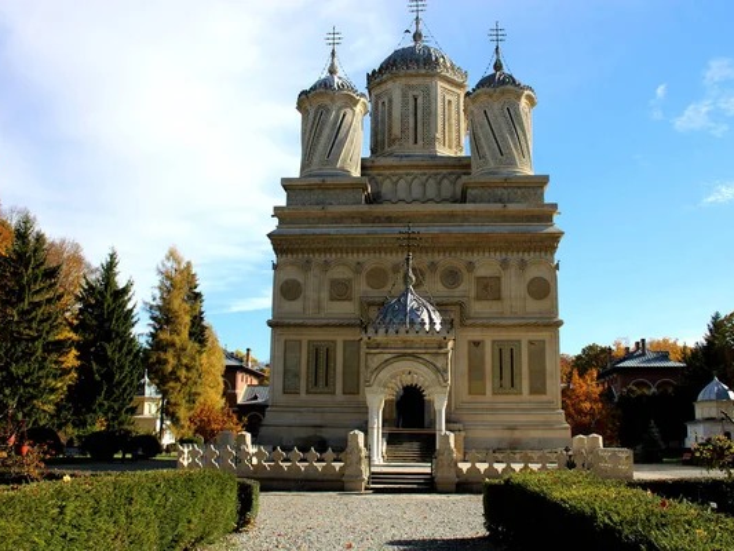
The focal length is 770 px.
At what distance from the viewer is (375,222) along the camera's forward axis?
1139 inches

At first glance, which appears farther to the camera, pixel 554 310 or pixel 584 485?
pixel 554 310

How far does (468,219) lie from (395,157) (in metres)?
4.85

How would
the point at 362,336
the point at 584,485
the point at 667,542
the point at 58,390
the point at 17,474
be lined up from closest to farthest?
the point at 667,542
the point at 584,485
the point at 17,474
the point at 362,336
the point at 58,390

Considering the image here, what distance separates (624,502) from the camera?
7661 mm

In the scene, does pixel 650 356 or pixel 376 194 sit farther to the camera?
pixel 650 356

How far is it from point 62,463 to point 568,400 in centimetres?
3018

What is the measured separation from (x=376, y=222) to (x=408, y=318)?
7.59 meters

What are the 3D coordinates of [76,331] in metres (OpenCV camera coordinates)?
(-11.96, 2.29, 31.85)

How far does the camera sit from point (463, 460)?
22.8 m

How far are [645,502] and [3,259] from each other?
24874 mm

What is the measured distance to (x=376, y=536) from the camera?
11468 millimetres

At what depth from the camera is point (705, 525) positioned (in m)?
6.15

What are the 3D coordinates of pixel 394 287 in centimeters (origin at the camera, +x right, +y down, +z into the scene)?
(101, 43, 2811)

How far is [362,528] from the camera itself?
12283 millimetres

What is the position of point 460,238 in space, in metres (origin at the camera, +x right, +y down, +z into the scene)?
(3.42, -1.34, 28.08)

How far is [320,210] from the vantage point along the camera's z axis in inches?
1138

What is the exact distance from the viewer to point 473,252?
28.2 m

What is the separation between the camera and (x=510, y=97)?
30.4 meters

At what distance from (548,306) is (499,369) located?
291 cm

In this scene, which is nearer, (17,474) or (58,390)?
(17,474)

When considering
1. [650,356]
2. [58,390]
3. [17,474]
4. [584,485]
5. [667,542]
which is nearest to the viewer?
[667,542]

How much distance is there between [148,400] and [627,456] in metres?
36.6
